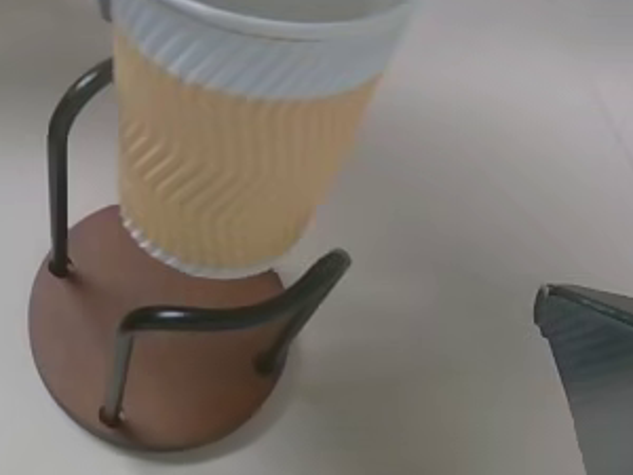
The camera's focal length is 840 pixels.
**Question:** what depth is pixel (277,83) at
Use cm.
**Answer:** 17.5 cm

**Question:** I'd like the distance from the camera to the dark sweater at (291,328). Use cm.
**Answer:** not in frame

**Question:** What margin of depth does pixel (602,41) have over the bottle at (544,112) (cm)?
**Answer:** not in frame

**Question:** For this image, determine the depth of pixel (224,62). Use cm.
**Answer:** 17.0 cm

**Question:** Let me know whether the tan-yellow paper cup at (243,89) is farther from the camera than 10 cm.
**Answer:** yep

